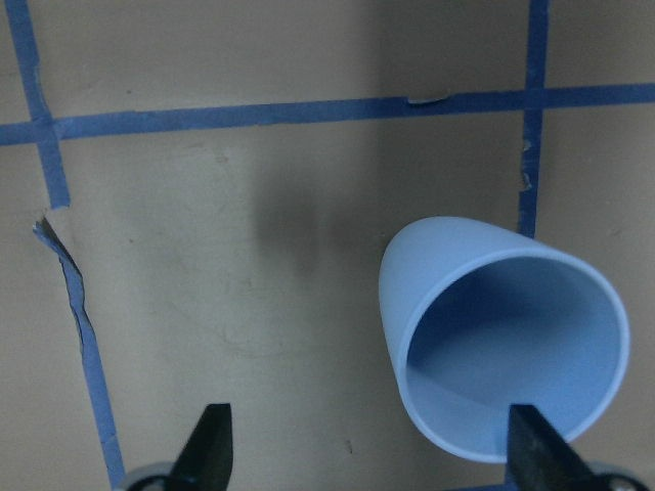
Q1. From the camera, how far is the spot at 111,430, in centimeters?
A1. The spot at 111,430 sits about 27.0cm away.

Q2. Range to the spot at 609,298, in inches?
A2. 6.5in.

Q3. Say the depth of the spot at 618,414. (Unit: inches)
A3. Its depth is about 11.6in.

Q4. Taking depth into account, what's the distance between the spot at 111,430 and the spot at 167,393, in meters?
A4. Around 0.040m.

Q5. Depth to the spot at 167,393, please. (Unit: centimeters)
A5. Estimated at 26.6cm.

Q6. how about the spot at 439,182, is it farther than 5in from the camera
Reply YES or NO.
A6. YES

